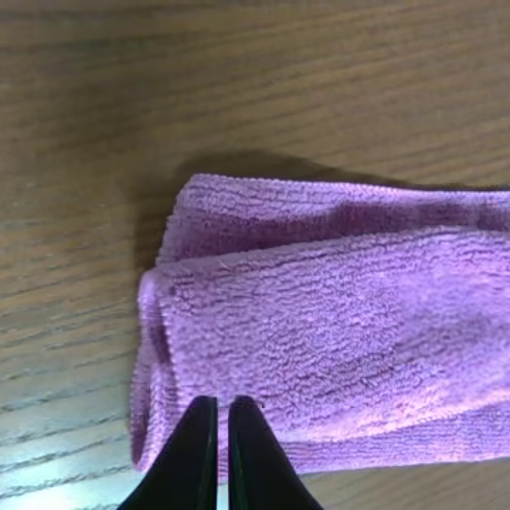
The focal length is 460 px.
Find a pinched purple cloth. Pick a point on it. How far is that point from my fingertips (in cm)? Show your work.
Where the fingertips would meet: at (215, 418), depth ≈ 9.5 cm
Pinched purple cloth: at (435, 323), depth ≈ 18.8 cm
Ahead = object depth - fingertip depth = 18.8 - 9.5 = 9.3 cm
Right of the fingertips ≈ 8.9 cm
Down from the fingertips ≈ -0.6 cm
Total distance = √(ahead² + right² + down²) = √(9.3² + 8.9² + (-0.6)²) = 12.9 cm
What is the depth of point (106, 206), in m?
0.176
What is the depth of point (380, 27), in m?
0.198
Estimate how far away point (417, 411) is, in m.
0.187
